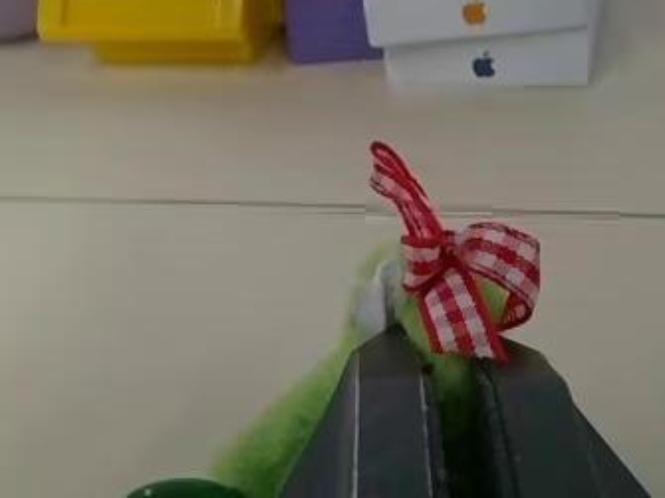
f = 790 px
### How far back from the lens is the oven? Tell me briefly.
I can't tell, because I don't see any oven.

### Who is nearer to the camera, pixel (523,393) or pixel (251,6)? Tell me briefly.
pixel (523,393)

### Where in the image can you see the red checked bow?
(453,258)

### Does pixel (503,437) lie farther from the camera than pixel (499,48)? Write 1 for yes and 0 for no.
0

